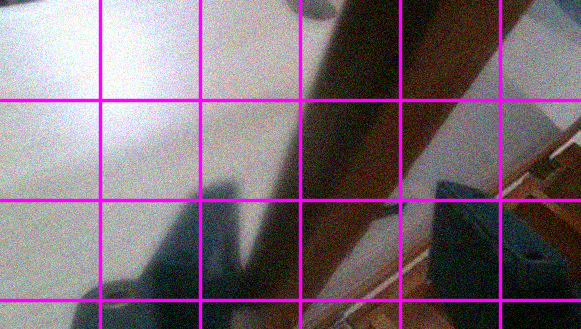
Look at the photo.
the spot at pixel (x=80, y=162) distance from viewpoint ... 26.1 cm
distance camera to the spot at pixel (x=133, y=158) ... 27.1 cm
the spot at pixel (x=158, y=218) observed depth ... 24.5 cm
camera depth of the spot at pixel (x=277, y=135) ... 30.9 cm
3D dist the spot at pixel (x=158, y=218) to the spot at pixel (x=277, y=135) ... 10.2 cm
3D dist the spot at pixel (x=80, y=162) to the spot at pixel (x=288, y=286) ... 22.2 cm
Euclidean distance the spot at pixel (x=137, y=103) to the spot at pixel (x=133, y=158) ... 5.0 cm
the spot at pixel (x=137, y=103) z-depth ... 30.4 cm
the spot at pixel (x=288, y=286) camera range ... 7.6 cm
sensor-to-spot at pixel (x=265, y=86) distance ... 34.3 cm
